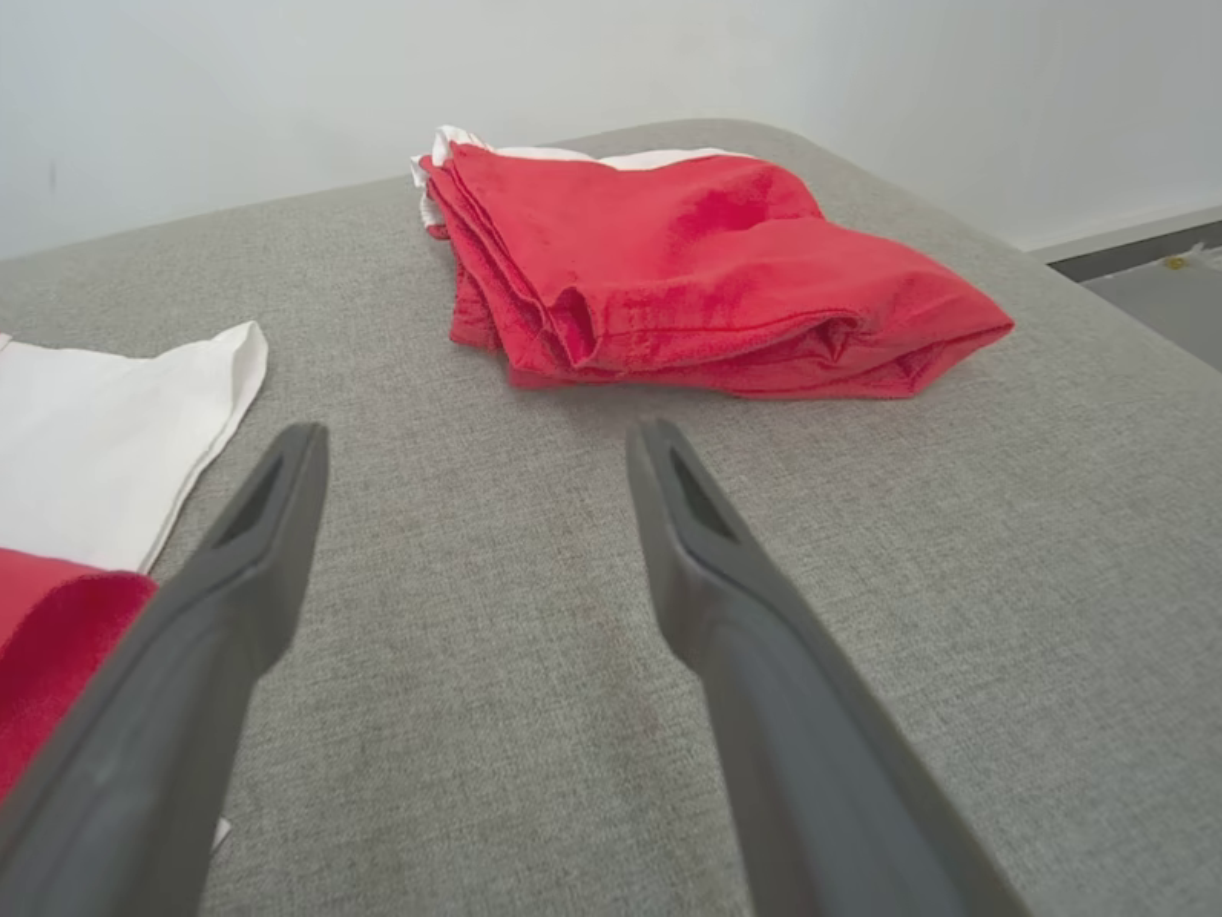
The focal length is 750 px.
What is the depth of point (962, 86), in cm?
65.6
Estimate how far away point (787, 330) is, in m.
0.202
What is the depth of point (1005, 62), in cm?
65.0
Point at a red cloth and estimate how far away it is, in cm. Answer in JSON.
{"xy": [621, 301], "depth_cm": 19.5}
